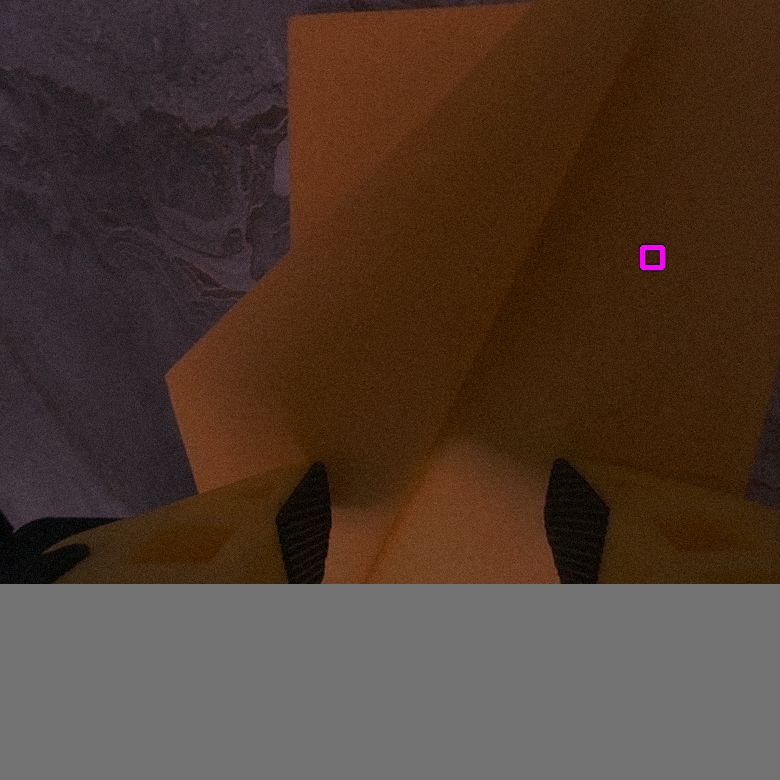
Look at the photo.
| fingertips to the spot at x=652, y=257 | 5.2 cm |
